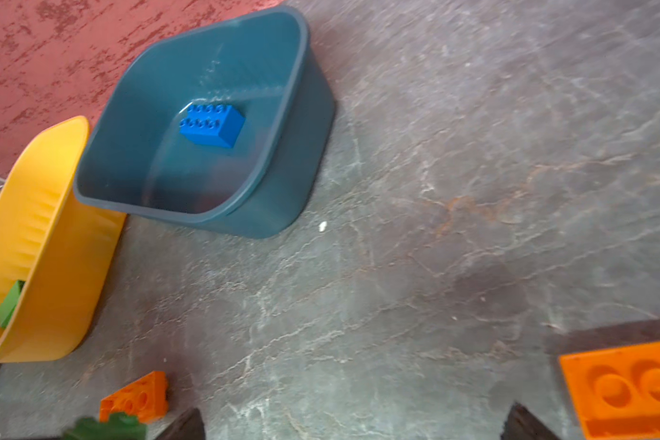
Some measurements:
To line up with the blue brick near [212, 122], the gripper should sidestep left.
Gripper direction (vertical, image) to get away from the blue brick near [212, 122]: down.
